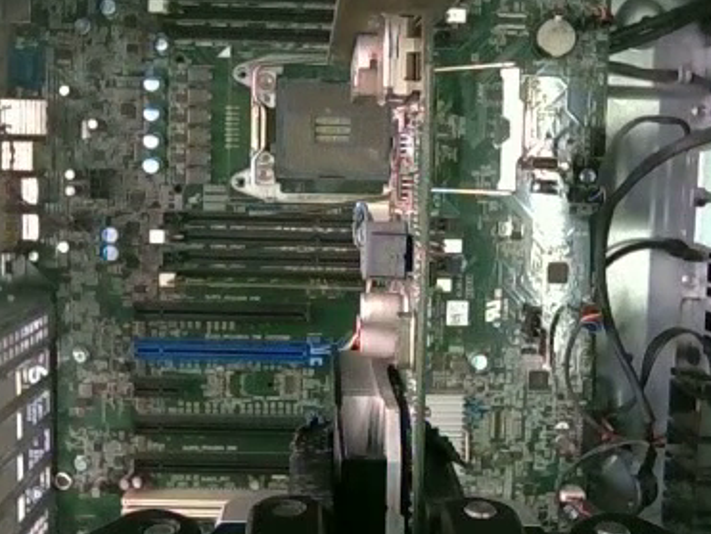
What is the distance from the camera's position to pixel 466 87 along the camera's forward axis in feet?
1.264

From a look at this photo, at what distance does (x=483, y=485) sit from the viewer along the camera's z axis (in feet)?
1.360

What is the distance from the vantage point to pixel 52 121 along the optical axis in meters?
0.376

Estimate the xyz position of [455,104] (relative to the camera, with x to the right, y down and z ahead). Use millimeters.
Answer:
(51, -84, 386)

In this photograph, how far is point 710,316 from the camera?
0.411m

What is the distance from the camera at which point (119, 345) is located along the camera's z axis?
0.395 m

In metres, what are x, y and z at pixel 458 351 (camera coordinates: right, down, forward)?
(0.054, 0.044, 0.405)

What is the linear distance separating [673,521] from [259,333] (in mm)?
222

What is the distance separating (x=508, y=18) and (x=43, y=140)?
241 millimetres

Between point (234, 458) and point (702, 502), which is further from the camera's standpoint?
point (234, 458)

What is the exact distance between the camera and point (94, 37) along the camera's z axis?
1.226 ft

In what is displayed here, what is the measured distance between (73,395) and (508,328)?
0.233 meters

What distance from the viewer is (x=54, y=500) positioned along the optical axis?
403mm

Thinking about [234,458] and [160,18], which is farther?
[234,458]

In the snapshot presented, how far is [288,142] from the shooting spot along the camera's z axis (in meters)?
0.384

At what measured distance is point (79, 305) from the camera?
1.285 ft

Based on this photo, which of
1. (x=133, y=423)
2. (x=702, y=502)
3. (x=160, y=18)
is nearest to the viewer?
(x=702, y=502)

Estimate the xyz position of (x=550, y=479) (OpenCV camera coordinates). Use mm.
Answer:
(106, 115, 418)

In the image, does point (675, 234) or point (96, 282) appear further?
point (675, 234)

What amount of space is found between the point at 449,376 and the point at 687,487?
0.402ft

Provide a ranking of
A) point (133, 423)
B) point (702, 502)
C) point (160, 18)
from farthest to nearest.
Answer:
point (133, 423) → point (160, 18) → point (702, 502)

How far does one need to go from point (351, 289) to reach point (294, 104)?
101mm

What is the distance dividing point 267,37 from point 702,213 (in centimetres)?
22.0
